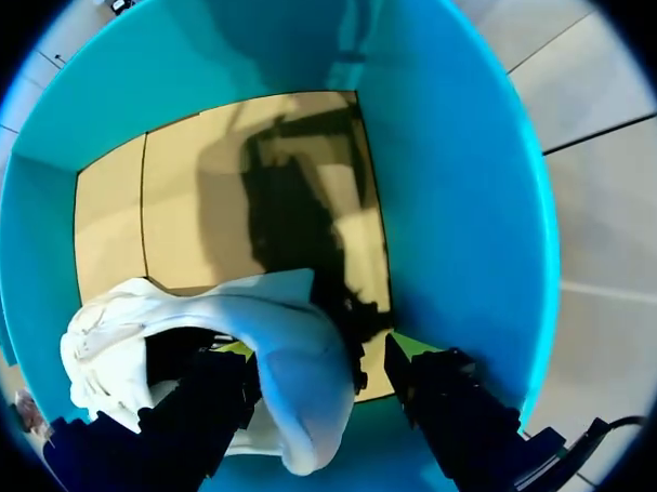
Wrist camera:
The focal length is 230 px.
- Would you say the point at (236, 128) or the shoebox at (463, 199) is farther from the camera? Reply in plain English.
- The point at (236, 128) lies farther out.
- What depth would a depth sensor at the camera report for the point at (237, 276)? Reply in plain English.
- Estimated at 6.5 in.
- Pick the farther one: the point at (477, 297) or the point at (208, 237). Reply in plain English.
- I'd go with the point at (208, 237).
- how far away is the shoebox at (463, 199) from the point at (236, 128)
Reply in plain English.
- It's about 7.1 in.
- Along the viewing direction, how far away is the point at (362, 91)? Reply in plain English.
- Looks like 6.3 in.
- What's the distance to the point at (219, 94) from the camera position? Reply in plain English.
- The camera is 5.9 in from the point at (219, 94).
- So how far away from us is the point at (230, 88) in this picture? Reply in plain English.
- Maybe 5.7 in.
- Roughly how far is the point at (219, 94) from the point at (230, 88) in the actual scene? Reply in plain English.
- Around 0.5 in.
